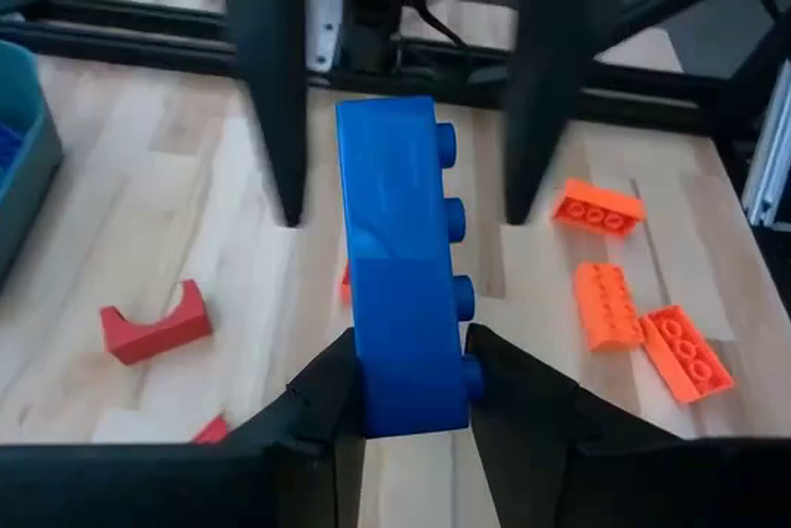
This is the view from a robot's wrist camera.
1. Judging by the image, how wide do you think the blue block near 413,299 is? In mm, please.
about 19 mm
